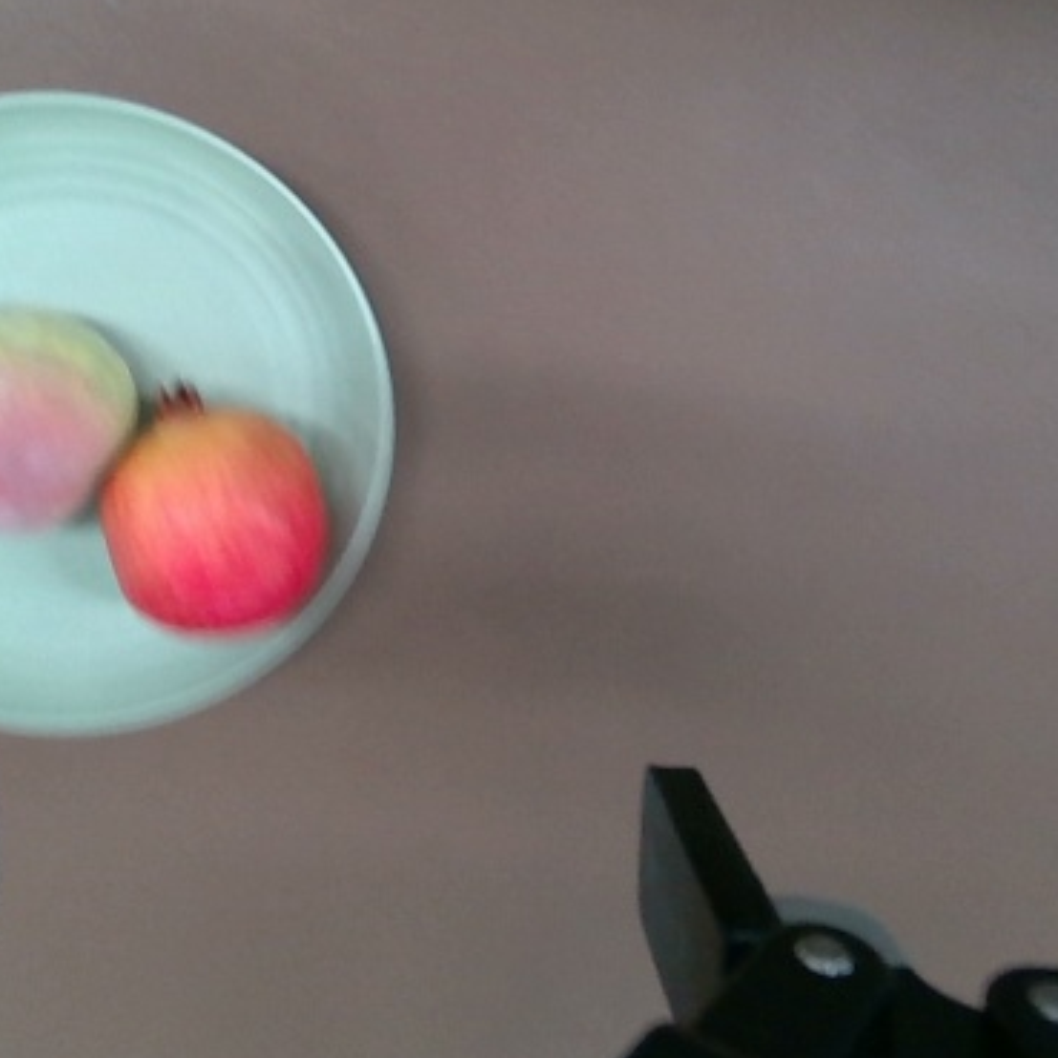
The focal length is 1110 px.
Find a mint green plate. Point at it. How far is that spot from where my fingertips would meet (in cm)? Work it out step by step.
Where the fingertips would meet: pixel (327, 787), depth ≈ 16.4 cm
Mint green plate: pixel (96, 207), depth ≈ 39.3 cm
Ahead = object depth − fingertip depth = 39.3 − 16.4 = 22.9 cm
Right of the fingertips ≈ -9.7 cm
Down from the fingertips ≈ -12.2 cm
Straight-line distance = √(ahead² + right² + down²) = √(22.9² + (-9.7)² + (-12.2)²) = 27.7 cm
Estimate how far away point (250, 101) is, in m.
0.399
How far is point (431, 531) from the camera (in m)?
0.438
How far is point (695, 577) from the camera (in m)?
0.459
